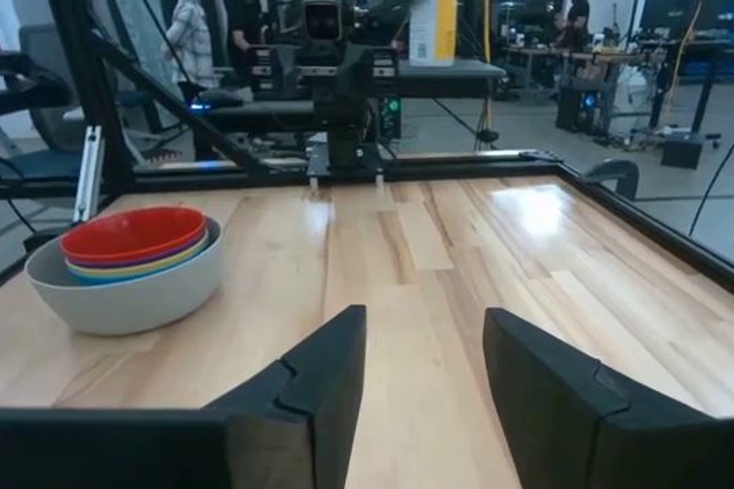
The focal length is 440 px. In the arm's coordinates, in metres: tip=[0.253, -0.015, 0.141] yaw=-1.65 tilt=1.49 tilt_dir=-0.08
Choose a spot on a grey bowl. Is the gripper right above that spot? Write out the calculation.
Grey bowl: pixel (123, 295)
Spot straight below the gripper: below the picture
Error right in the picture ≈ -0.236 m
Error up in the picture ≈ 0.221 m
Picture right, in the arm's axes = (cos(yaw), sin(yaw)) = (cos(-1.65), sin(-1.65)) = (-0.079, -0.997)
Picture up, in the arm's axes = (-sin(yaw), cos(yaw)) = (0.997, -0.079)
Move = error right * picture right + error up * picture up = -0.236 * (-0.079, -0.997) + 0.221 * (0.997, -0.079) = (0.239, 0.218) m
Target = tip + move = (0.253, -0.015) + (0.239, 0.218) = (0.492, 0.203) m
Length of the move = sqrt(0.239^2 + 0.218^2) = 0.323 m
Lined up (within 0.02 m)? 0.323 >= 0.02, so no
